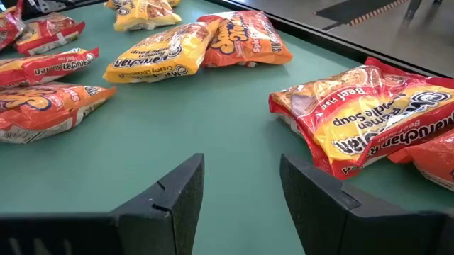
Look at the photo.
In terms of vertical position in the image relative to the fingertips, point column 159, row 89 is further up.
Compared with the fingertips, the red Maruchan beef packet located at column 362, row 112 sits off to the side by 105 millimeters right.
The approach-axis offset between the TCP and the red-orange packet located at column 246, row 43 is 235 millimeters.
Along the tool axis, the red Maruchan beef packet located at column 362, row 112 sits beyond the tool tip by 93 millimeters.
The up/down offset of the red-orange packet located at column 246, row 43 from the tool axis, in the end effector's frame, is 53 millimeters up.
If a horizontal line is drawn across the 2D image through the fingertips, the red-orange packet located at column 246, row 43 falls above it.
